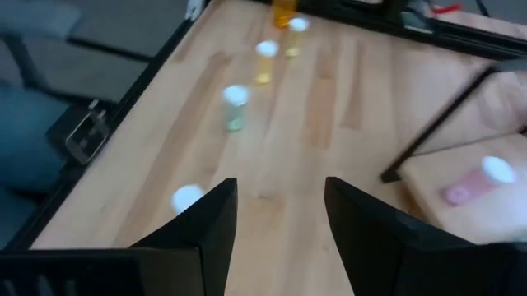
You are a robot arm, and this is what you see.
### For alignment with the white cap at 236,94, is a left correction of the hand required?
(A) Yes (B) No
(A) Yes

